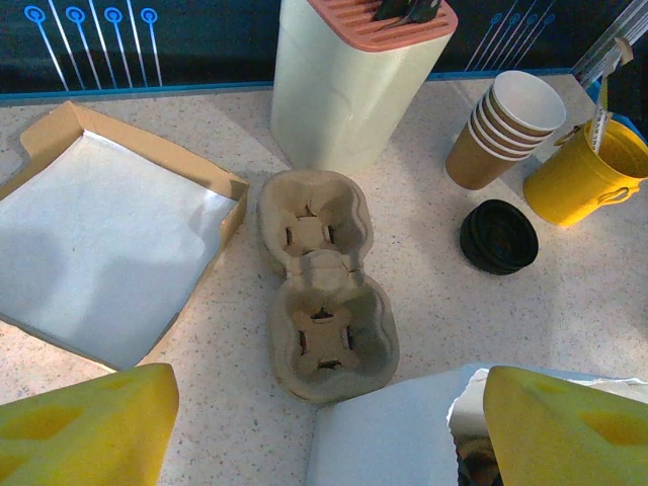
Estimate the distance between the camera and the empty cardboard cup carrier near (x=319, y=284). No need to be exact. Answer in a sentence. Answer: The estimated depth of the empty cardboard cup carrier near (x=319, y=284) from the camera is 34 cm.
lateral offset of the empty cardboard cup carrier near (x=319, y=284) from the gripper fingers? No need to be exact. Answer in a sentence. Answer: The lateral move that lines the hand up with the empty cardboard cup carrier near (x=319, y=284) is 1 cm to the left.
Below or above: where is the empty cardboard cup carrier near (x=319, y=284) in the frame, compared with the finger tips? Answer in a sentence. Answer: The empty cardboard cup carrier near (x=319, y=284) appears above the finger tips in the frame.
